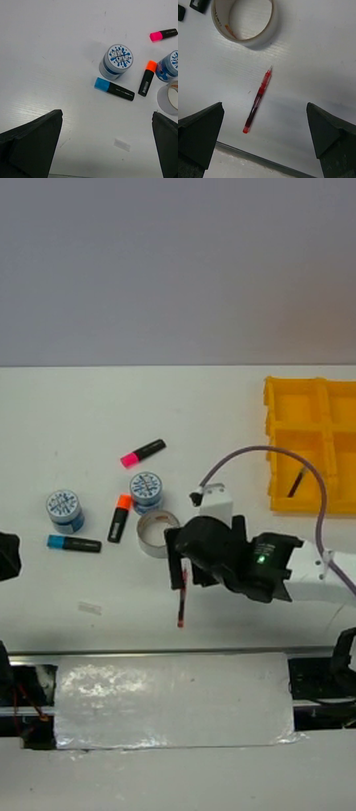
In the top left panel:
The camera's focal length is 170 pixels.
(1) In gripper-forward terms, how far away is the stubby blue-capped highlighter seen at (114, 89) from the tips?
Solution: 191 millimeters.
